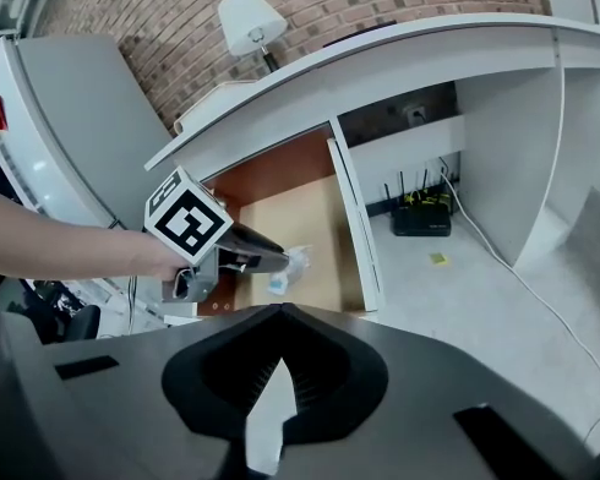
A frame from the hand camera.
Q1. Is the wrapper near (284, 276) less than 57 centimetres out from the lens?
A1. Yes.

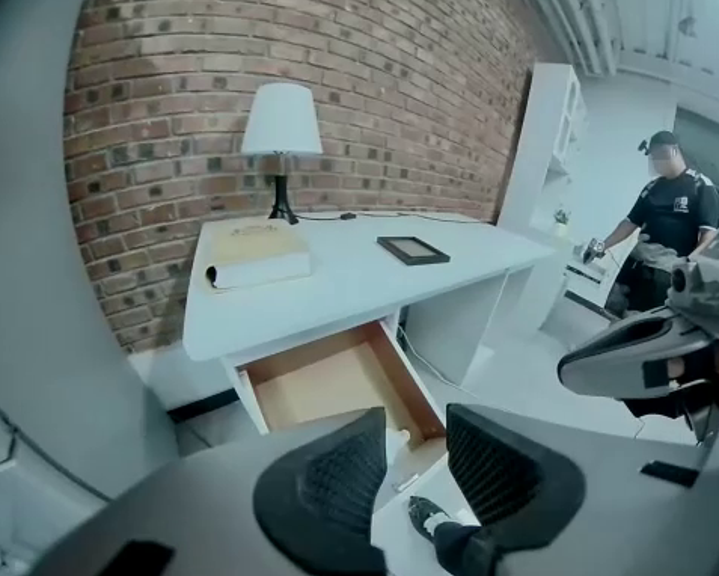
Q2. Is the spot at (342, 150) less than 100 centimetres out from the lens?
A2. Yes.

